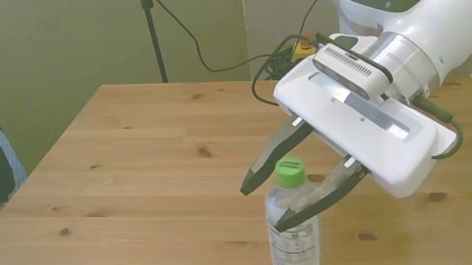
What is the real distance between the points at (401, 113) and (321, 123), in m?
0.082
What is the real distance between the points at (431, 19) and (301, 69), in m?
0.153
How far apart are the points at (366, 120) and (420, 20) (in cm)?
12.2
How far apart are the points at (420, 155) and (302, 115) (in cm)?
13.7
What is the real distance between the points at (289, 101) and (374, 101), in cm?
9.7
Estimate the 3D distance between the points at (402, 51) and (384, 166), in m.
0.121
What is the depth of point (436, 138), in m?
0.402
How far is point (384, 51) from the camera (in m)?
0.442
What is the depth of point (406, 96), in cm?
43.5
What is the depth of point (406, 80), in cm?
43.2
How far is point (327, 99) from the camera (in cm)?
46.7
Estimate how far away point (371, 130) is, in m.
0.423
